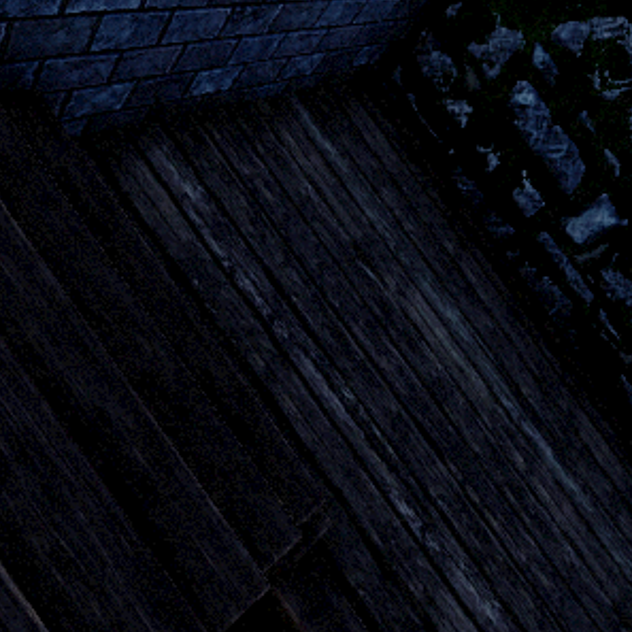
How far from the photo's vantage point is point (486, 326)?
440 centimetres

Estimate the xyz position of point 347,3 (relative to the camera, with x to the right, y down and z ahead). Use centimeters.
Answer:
(15, -162, 390)

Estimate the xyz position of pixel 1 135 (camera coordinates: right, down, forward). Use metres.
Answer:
(-1.03, -0.58, 2.24)

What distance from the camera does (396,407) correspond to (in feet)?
11.6

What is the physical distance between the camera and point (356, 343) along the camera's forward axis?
11.8 ft

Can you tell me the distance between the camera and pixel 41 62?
2584 millimetres

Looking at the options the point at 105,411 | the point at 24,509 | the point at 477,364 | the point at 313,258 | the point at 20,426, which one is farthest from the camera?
the point at 477,364

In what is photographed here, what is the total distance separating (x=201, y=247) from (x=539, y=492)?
2336mm

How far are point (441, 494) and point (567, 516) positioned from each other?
100 cm

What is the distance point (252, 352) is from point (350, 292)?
0.84 meters

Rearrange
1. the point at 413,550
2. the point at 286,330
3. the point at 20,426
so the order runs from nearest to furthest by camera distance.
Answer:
the point at 20,426 → the point at 413,550 → the point at 286,330

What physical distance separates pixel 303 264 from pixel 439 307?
0.99m

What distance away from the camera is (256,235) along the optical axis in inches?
140

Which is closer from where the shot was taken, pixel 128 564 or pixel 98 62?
pixel 128 564

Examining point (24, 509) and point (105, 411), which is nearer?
point (24, 509)

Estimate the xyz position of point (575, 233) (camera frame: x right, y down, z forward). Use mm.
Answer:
(1627, -487, 4595)

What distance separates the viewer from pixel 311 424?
10.2ft

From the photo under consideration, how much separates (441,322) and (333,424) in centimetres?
123

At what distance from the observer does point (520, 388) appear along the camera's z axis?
4.31 meters

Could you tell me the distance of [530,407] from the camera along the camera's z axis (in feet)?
14.0

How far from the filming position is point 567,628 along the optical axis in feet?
11.4

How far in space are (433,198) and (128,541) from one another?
151 inches
